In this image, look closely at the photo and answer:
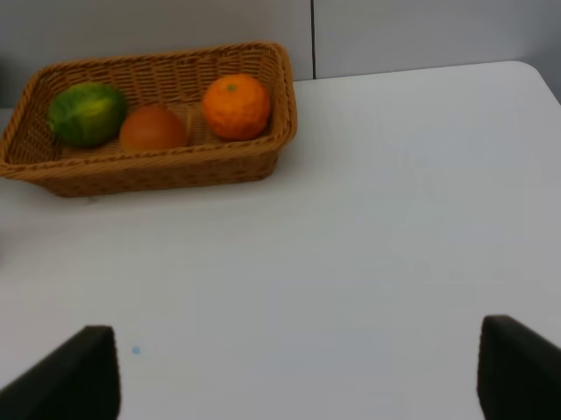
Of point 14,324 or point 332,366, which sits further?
point 14,324

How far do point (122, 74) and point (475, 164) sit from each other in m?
0.422

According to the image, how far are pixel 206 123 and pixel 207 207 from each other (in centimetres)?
13.6

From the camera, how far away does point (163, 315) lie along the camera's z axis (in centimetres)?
46.0

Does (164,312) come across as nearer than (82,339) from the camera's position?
No

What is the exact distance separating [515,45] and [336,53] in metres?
0.232

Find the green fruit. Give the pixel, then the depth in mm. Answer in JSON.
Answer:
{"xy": [85, 112], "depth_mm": 569}

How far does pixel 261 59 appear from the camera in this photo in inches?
25.62

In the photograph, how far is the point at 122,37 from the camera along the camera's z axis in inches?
25.29

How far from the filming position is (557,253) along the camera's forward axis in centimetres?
47.2

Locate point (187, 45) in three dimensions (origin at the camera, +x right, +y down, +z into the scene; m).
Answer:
(-0.114, -0.209, 0.659)

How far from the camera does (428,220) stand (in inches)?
20.21

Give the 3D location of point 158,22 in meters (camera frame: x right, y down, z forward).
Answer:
(-0.143, -0.228, 0.631)

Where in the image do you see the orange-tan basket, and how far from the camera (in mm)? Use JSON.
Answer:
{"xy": [158, 170], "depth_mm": 529}

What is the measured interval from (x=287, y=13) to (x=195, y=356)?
0.418 metres

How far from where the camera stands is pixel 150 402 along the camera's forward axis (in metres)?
0.405

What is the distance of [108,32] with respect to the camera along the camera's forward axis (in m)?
0.637

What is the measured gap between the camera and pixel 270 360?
1.379 feet

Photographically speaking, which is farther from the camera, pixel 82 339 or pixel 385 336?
pixel 385 336
